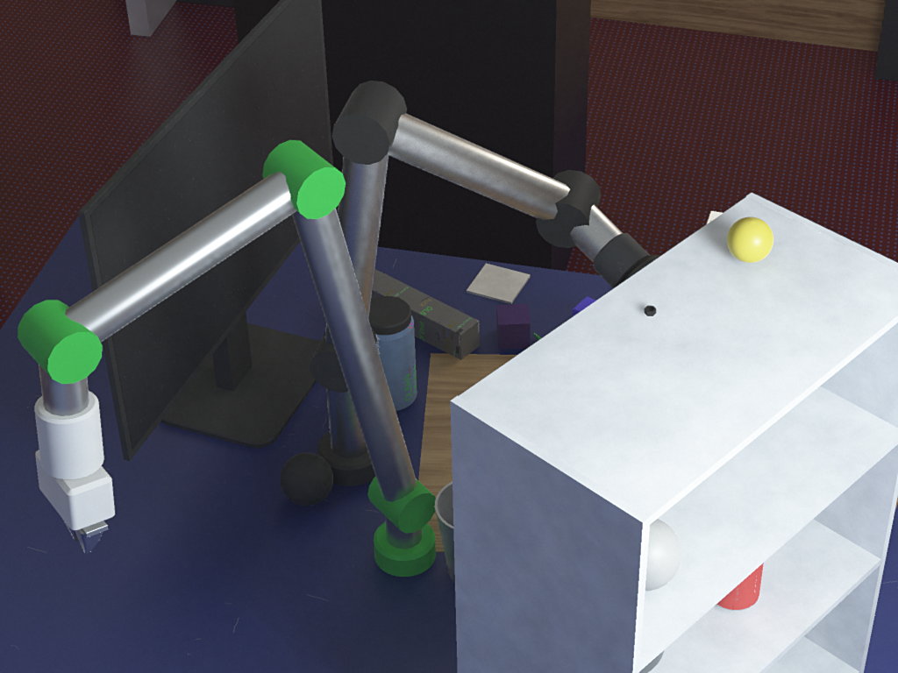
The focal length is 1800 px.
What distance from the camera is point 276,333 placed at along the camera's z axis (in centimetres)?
246.7

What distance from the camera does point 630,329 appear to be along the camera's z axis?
1.609m

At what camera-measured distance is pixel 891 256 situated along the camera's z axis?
3.927 metres

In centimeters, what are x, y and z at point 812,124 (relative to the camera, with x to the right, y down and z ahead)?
(87.8, -51.1, 433.9)

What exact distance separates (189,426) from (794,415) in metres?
0.869

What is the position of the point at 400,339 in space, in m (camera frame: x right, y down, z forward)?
(-0.062, 0.004, 2.273)

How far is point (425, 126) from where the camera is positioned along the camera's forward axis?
6.423 ft

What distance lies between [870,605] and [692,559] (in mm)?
378

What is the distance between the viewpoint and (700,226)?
4.027 m

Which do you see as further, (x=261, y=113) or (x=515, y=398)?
(x=261, y=113)

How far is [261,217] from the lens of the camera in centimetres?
170.2

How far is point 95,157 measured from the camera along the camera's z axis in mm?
4293

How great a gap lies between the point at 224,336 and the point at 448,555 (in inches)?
17.01

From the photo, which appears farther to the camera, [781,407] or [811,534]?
[811,534]

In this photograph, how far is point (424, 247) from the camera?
12.262ft

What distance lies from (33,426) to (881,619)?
43.14 inches

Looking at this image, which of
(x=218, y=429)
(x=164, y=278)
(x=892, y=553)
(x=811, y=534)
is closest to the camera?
(x=164, y=278)
